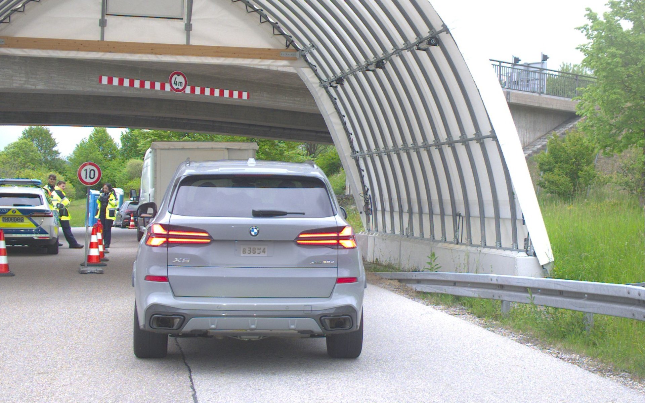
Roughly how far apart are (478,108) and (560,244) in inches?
106

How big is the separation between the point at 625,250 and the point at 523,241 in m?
2.01

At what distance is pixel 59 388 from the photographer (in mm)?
8545

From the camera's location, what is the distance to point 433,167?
71.8ft

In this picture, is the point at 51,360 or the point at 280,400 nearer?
the point at 280,400

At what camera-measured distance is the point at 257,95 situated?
41.2 metres

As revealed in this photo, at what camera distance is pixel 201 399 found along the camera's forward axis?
8.39 metres

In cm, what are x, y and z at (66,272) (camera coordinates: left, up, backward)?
(445, -130, -2018)

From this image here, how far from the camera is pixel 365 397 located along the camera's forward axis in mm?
8410

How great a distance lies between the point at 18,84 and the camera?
35.6m

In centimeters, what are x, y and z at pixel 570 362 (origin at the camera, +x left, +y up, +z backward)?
(-231, -151, -1065)

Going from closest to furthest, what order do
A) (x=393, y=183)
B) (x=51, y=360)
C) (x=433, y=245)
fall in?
1. (x=51, y=360)
2. (x=433, y=245)
3. (x=393, y=183)

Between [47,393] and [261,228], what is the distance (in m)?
2.00

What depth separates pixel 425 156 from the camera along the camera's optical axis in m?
22.2

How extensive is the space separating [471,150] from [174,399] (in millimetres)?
12109

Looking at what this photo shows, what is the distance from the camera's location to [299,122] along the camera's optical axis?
160 feet

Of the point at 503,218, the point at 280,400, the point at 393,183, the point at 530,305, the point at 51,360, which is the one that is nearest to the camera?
the point at 280,400

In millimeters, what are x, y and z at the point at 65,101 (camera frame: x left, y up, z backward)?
(9347, 3485, -42154)

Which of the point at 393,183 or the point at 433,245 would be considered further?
the point at 393,183

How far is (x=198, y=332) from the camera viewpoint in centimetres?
901

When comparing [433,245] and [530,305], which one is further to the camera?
[433,245]

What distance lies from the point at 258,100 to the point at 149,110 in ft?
17.6

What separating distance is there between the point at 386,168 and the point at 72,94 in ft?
66.4
